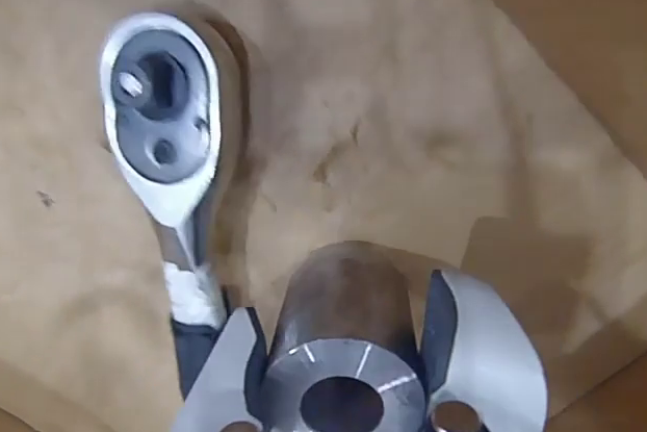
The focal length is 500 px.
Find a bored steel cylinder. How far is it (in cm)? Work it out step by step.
Pixel: (346, 399)
Edge pixels: (266, 370), (416, 343)
Span in the image = sqrt((416 - 266)**2 + (370 - 343)**2) = 152 px
True span ~ 3.3 cm
Depth = focal length * true span / span in the image = 500 * 3.3 / 152 = 10.9 cm
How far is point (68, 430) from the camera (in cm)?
19.9
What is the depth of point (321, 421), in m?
0.11
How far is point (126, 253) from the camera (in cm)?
16.1
